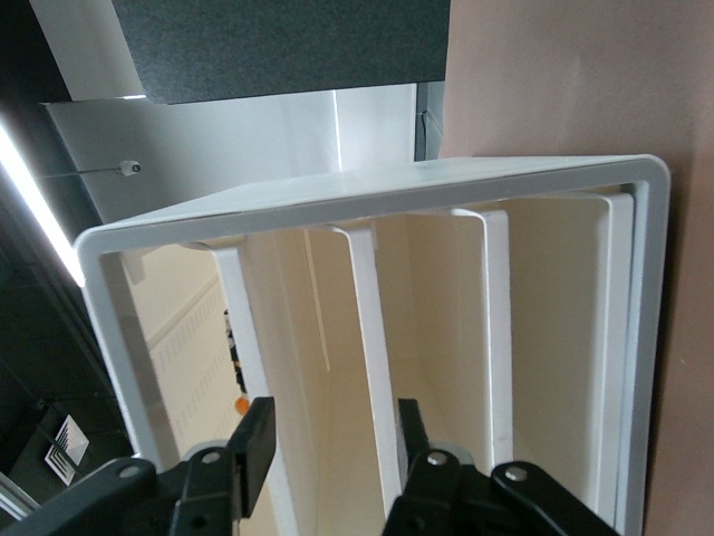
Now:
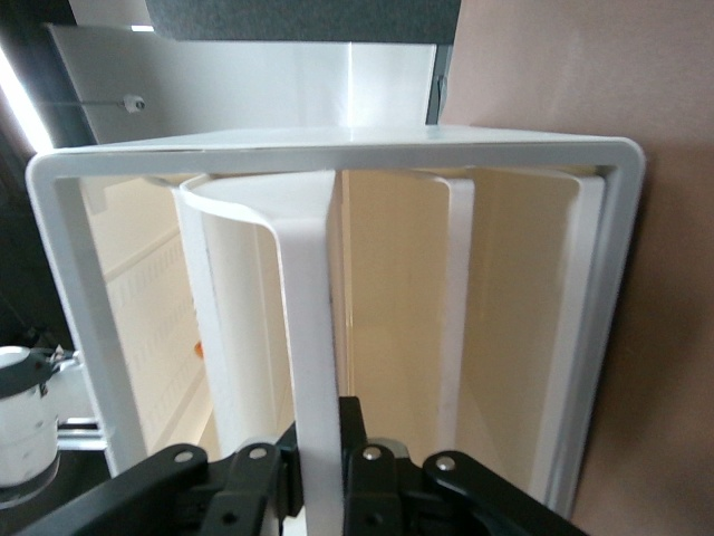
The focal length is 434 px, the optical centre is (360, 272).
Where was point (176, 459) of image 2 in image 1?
on the gripper
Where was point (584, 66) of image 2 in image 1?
[588, 90]
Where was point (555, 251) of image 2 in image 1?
[588, 270]
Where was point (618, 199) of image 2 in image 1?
[650, 213]
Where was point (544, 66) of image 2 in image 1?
[546, 94]
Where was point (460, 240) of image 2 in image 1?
[499, 269]
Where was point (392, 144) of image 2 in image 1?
[425, 183]
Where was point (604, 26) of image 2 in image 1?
[604, 52]
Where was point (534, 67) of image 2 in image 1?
[535, 96]
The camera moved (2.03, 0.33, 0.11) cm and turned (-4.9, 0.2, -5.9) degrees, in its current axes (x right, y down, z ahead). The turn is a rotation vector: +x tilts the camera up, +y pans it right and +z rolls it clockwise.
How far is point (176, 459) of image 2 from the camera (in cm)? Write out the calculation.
In image 1: it moves with the camera, so can't triangulate
Depth by eye ~ 11.0 cm
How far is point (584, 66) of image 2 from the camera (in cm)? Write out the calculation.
In image 1: (588, 90)
Lens distortion: small
Without the rotation = (588, 90) rotated by (4.9, -0.2, 5.9) degrees = (615, 71)
Shift in x = 615 - 584 = 31 px
Pixels from centre = 615 - 360 = 255 px
Depth = (focal length * move right - pixels from centre * move ahead) / shift = (434 * 2.03 - 255 * 0.11) / 31 = (881.02 - 28.05) / 31 = 852.97 / 31 = 27.5 cm
